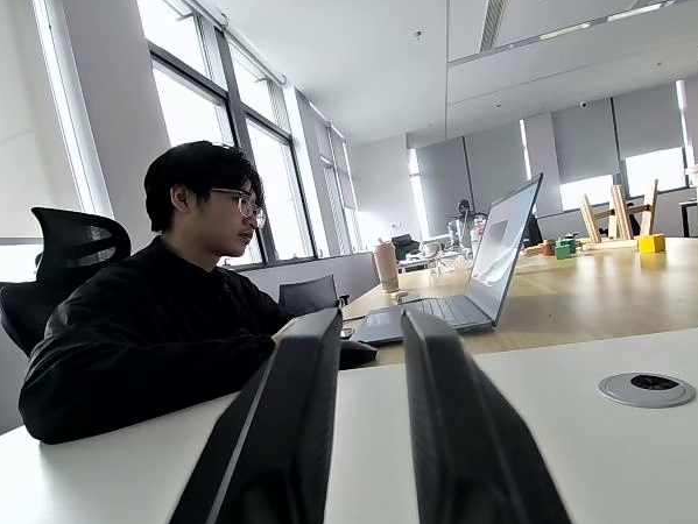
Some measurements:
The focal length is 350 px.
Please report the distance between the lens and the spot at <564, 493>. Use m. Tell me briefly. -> From the lens, the spot at <564, 493> is about 0.176 m away.
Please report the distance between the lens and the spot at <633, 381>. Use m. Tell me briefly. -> From the lens, the spot at <633, 381> is about 0.265 m away.
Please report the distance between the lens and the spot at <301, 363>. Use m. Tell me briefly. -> From the lens, the spot at <301, 363> is about 0.067 m away.
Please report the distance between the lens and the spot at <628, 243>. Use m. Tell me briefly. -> From the lens, the spot at <628, 243> is about 0.974 m away.
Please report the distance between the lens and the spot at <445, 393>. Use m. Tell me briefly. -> From the lens, the spot at <445, 393> is about 0.060 m away.
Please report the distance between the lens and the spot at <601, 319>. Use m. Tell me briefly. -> From the lens, the spot at <601, 319> is about 0.435 m away.
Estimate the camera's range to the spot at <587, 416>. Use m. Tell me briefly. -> In camera coordinates, the spot at <587, 416> has a depth of 0.236 m.
